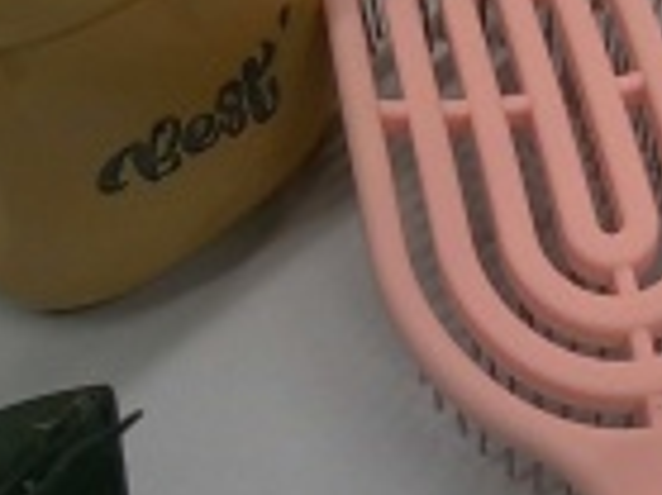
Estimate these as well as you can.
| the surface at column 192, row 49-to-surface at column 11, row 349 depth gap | 32 mm |
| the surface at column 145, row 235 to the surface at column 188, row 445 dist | 35 mm |
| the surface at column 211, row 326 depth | 186 mm |
